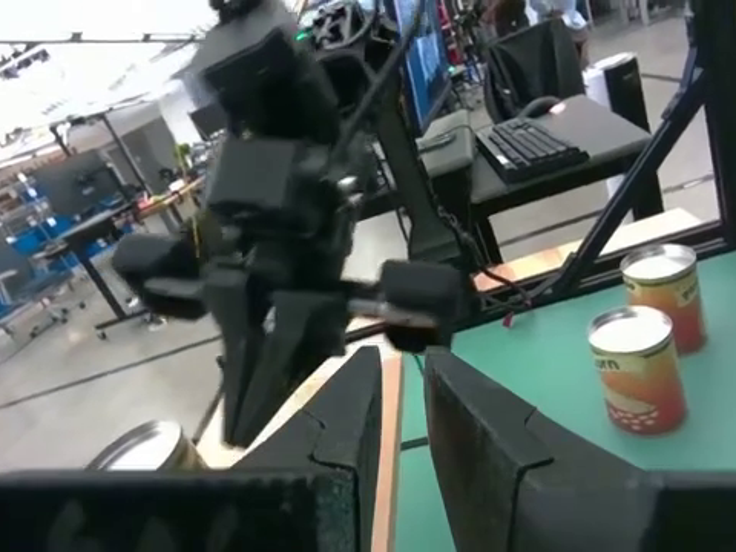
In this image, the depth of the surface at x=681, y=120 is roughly 22.8 inches.
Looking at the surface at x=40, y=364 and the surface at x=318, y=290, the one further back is the surface at x=40, y=364.
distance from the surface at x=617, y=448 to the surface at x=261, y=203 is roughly 16.0 inches
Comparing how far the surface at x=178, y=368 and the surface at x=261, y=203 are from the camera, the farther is the surface at x=178, y=368.
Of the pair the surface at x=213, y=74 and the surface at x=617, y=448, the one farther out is the surface at x=617, y=448.
